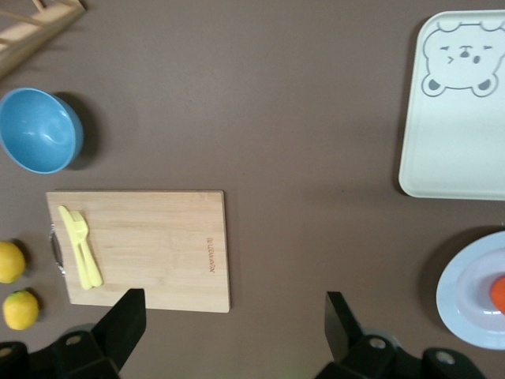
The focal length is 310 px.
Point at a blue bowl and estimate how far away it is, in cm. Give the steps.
Pixel: (41, 129)
Edges: (41, 91), (41, 173)
Size in the image = 173 - 91 = 82 px
Real size ≈ 13.3 cm
Distance = focal length · real size / size in the image = 310 · 13.3 / 82 = 50.3 cm
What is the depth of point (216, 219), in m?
0.532
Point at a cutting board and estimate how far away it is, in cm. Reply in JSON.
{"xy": [158, 242], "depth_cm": 55.7}
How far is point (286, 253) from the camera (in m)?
0.550
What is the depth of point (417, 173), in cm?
48.5
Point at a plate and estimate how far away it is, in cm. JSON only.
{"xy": [467, 309], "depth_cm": 52.4}
